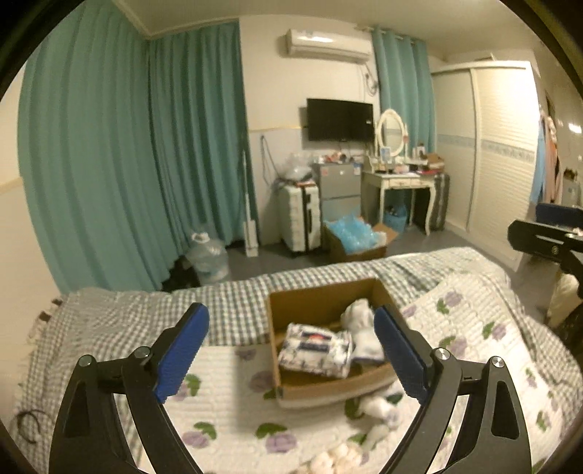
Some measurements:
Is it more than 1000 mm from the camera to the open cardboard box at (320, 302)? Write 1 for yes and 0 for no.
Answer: 0
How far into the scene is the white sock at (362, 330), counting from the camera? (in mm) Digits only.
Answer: 368
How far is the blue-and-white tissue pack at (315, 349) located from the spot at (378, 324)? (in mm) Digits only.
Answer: 264
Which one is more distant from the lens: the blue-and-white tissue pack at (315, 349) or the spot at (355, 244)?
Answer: spot at (355, 244)
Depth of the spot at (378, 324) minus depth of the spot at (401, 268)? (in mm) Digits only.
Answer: -499
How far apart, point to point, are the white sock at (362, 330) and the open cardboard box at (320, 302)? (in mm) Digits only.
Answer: 97
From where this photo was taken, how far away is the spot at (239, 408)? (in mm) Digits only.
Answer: 299
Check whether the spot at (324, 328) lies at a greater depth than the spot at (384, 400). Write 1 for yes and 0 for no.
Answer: 1
